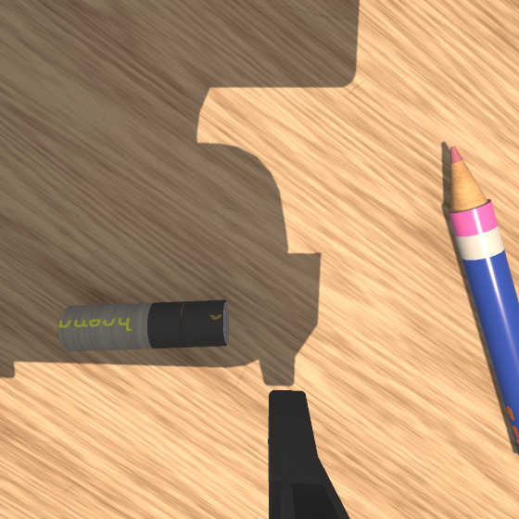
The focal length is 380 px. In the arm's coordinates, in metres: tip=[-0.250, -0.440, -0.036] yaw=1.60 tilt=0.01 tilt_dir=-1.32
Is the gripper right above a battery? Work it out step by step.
Battery: pixel (145, 325)
Spot straight below the gripper: (145, 375)
Error right in the picture ≈ 0.005 m
Error up in the picture ≈ 0.023 m
Picture right, in the arm's axes = (cos(yaw), sin(yaw)) = (cos(1.60), sin(1.60)) = (-0.029, 1.000)
Picture up, in the arm's axes = (-sin(yaw), cos(yaw)) = (-1.000, -0.029)
Move = error right * picture right + error up * picture up = 0.005 * (-0.029, 1.000) + 0.023 * (-1.000, -0.029) = (-0.023, 0.004) m
New position = tip + move = (-0.250, -0.440) + (-0.023, 0.004) = (-0.273, -0.436) m
Distance to move = sqrt((-0.023)^2 + 0.004^2) = 0.023 m
Lined up (within 0.02 m)? 0.023 >= 0.02, so no
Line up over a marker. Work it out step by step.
Marker: pixel (487, 281)
Spot straight below the gripper: (145, 375)
Error right in the picture ≈ 0.105 m
Error up in the picture ≈ 0.038 m
Picture right, in the arm's axes = (cos(yaw), sin(yaw)) = (cos(1.60), sin(1.60)) = (-0.029, 1.000)
Picture up, in the arm's axes = (-sin(yaw), cos(yaw)) = (-1.000, -0.029)
Move = error right * picture right + error up * picture up = 0.105 * (-0.029, 1.000) + 0.038 * (-1.000, -0.029) = (-0.041, 0.104) m
New position = tip + move = (-0.250, -0.440) + (-0.041, 0.104) = (-0.291, -0.336) m
Distance to move = sqrt((-0.041)^2 + 0.104^2) = 0.112 m
Lined up before the move (within 0.02 m)? 0.112 >= 0.02, so no
